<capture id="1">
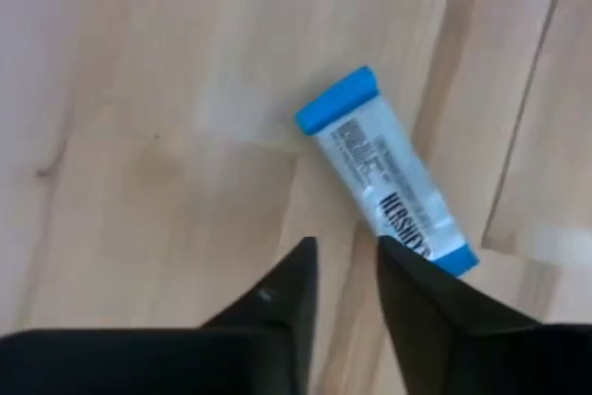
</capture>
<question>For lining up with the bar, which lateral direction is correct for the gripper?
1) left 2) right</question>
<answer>2</answer>
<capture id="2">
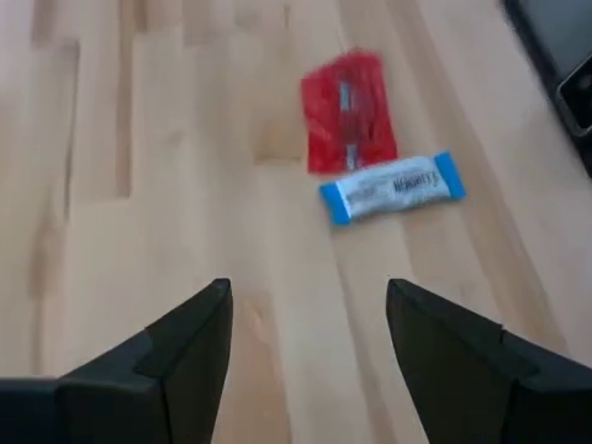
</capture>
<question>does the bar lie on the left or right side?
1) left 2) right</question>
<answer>2</answer>
